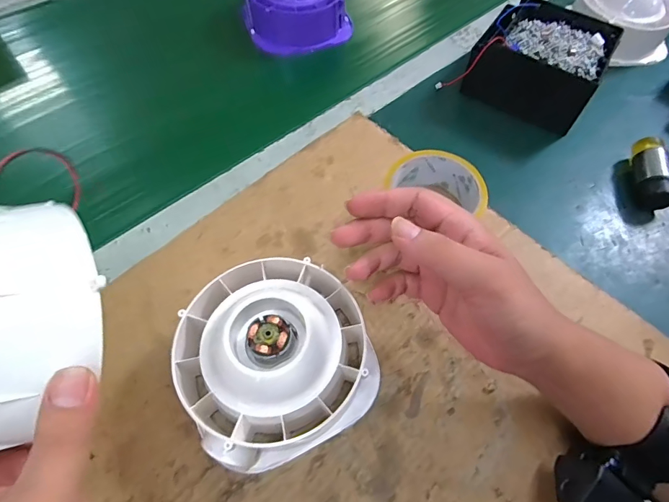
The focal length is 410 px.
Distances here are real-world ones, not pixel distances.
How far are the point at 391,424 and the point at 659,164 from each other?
37.6 centimetres

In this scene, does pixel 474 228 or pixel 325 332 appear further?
pixel 325 332

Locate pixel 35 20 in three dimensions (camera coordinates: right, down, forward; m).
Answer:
(-0.480, -0.374, 0.708)

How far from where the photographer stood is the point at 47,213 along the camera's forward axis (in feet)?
0.722

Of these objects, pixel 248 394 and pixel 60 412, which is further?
pixel 248 394

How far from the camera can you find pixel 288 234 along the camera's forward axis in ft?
1.253

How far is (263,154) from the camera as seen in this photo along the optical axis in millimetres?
440

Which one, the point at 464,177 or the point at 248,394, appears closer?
the point at 248,394

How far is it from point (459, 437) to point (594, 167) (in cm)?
32.7

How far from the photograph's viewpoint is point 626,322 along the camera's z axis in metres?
0.337

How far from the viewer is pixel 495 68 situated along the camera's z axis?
0.513 meters

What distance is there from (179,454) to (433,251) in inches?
9.05

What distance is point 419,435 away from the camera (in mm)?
296

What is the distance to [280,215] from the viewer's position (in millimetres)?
394

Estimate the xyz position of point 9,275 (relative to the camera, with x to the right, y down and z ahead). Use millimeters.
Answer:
(-141, 11, 192)

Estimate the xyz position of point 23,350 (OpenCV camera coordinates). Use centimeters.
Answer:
(-13.3, 4.3, 18.9)

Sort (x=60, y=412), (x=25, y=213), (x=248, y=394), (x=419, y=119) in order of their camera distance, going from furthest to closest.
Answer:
1. (x=419, y=119)
2. (x=248, y=394)
3. (x=25, y=213)
4. (x=60, y=412)

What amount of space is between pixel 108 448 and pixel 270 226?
20.6 centimetres

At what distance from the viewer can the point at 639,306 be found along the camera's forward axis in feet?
1.136

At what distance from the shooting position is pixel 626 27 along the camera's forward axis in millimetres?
508

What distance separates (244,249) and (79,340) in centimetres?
18.1

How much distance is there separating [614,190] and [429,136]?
0.210 metres

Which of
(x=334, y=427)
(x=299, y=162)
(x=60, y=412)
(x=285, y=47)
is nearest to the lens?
(x=60, y=412)
